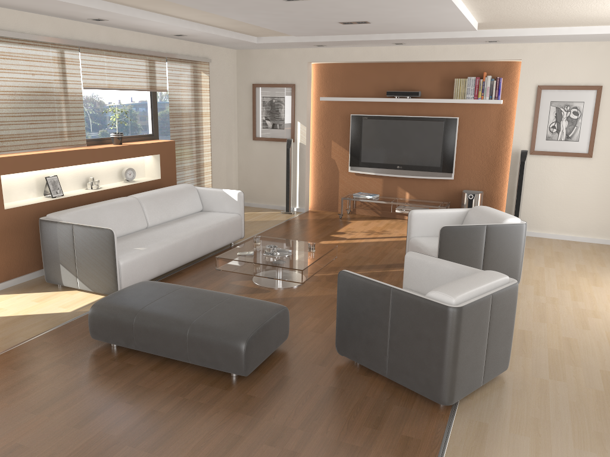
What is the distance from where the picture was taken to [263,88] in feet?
27.3

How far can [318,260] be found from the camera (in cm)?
500

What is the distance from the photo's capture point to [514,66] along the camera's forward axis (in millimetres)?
7079

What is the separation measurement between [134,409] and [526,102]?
608 cm

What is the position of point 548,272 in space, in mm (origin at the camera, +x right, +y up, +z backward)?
(2613, -475, -5658)

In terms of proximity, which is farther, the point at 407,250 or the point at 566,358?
the point at 407,250

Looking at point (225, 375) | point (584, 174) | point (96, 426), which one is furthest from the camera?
point (584, 174)

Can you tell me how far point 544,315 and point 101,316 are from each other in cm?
357

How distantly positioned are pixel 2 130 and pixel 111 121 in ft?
5.54

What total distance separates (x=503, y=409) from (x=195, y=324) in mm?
1955

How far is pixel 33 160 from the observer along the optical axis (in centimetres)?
507

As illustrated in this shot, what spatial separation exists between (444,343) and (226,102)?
6.25 m

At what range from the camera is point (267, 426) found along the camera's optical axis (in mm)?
2916

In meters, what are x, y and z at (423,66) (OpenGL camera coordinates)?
(1.69, 2.32, -7.54)

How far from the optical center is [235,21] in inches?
230

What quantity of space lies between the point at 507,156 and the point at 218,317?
537cm

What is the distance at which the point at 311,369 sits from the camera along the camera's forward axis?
3.54 m

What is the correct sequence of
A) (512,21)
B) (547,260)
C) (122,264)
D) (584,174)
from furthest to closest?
1. (584,174)
2. (547,260)
3. (512,21)
4. (122,264)

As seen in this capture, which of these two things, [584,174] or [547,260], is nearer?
[547,260]

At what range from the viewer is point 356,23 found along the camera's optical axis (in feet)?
17.3

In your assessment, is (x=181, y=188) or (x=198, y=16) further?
(x=181, y=188)

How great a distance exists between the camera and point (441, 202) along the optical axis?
7.67m

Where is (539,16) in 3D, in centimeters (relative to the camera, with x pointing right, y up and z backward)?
(231, 209, -521)
